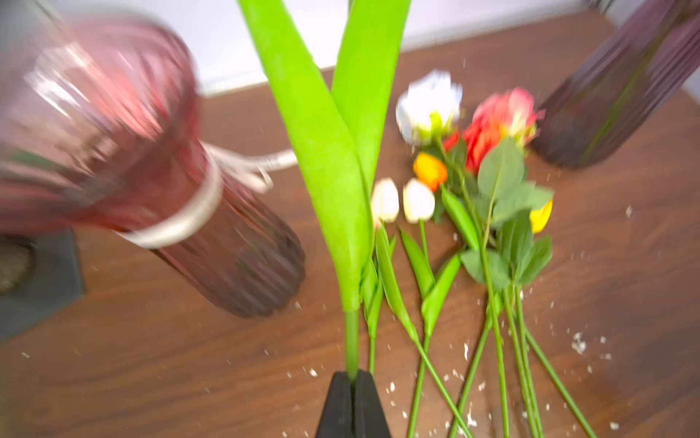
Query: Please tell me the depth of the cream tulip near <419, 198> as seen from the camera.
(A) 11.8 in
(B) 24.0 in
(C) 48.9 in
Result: A
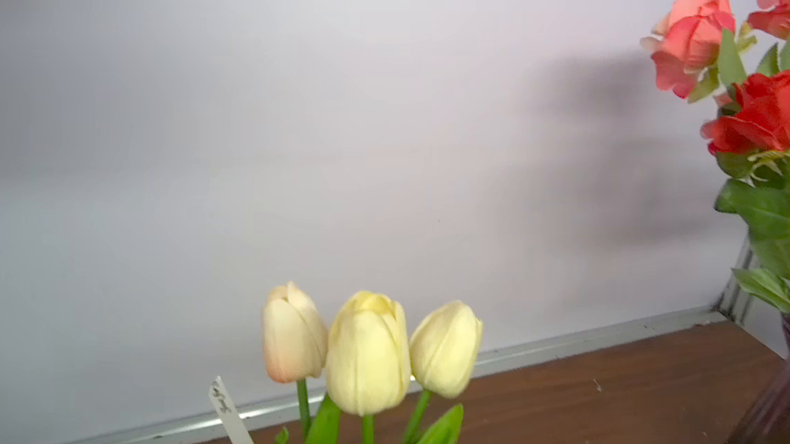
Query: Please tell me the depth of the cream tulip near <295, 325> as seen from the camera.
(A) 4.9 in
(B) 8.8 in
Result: B
